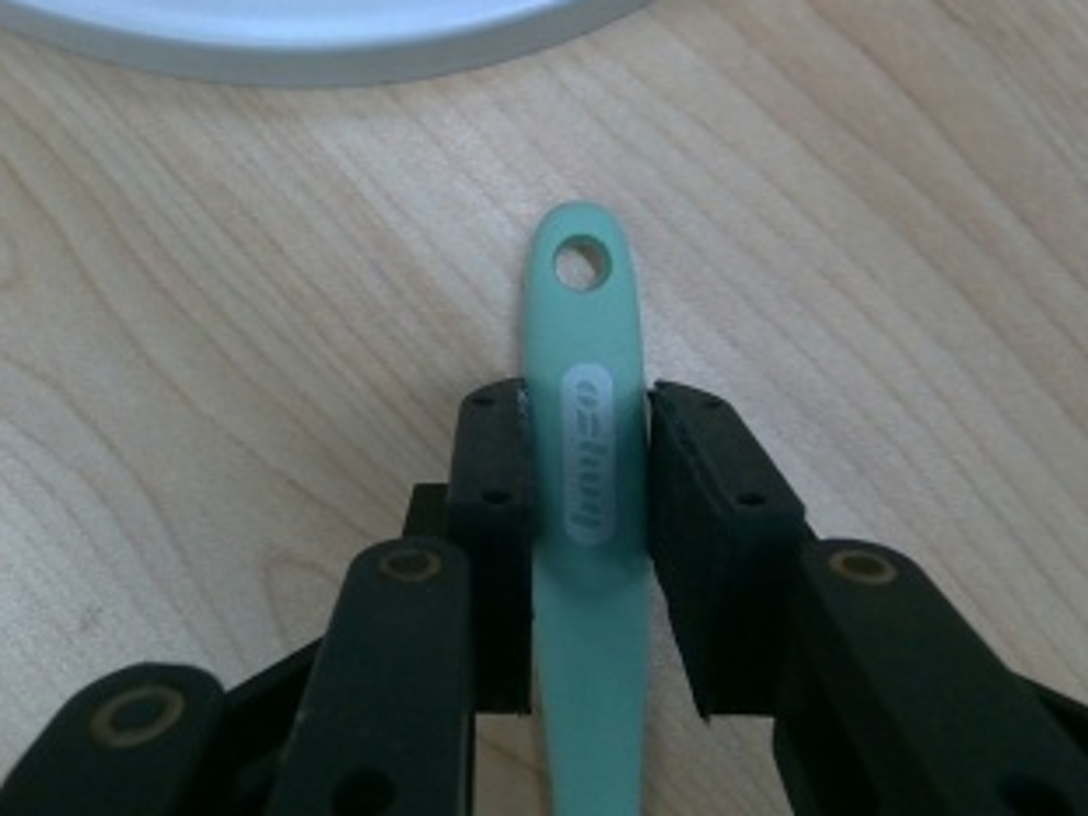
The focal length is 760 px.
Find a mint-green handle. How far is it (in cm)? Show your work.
Pixel: (582, 344)
Endpoints: (545, 511), (643, 507)
Size in pixels = sqrt((643 - 545)^2 + (511 - 507)^2) = 98 px
Actual size ≈ 1.2 cm
Depth = focal length * actual size / size in pixels = 760 * 1.2 / 98 = 9.3 cm
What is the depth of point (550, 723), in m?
0.090
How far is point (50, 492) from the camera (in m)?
0.106
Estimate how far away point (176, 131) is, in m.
0.106
